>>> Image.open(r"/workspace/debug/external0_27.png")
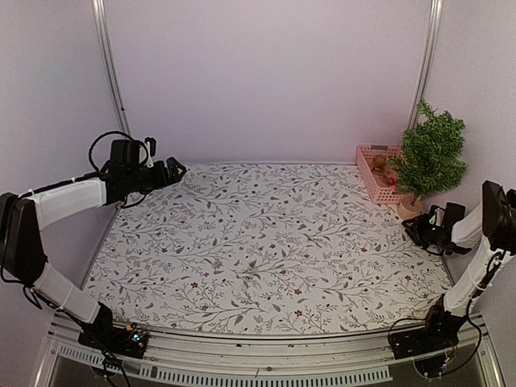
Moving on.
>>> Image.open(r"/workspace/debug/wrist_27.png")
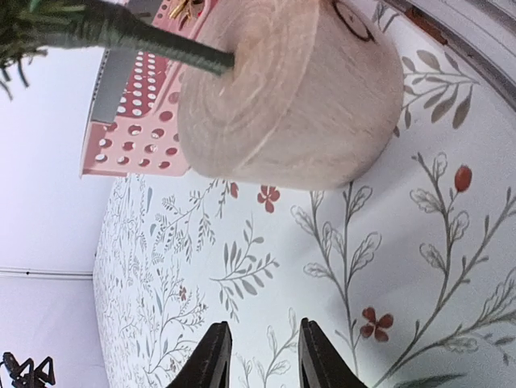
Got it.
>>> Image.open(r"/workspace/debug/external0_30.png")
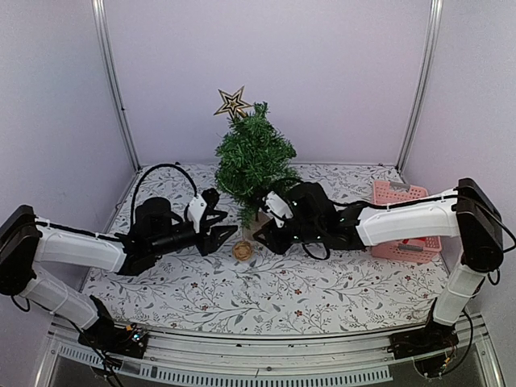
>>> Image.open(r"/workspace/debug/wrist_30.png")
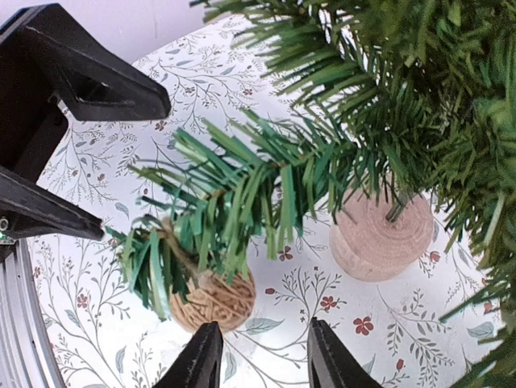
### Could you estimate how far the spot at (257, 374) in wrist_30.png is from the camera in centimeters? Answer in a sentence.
The camera is separated from the spot at (257, 374) in wrist_30.png by 18.6cm.

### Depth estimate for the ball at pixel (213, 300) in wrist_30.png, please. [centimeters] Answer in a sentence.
The distance between the lens and the ball at pixel (213, 300) in wrist_30.png is 14.0cm.

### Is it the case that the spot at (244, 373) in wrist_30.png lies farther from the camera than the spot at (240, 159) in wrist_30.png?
yes

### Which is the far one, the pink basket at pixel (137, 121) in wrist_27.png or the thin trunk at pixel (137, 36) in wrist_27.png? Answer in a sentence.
Comparing the thin trunk at pixel (137, 36) in wrist_27.png and the pink basket at pixel (137, 121) in wrist_27.png, the more distant object is the pink basket.

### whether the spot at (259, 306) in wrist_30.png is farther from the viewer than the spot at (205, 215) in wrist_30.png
yes

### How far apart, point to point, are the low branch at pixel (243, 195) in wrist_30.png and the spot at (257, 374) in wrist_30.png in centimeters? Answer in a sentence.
The actual distance between the low branch at pixel (243, 195) in wrist_30.png and the spot at (257, 374) in wrist_30.png is close to 18.5cm.

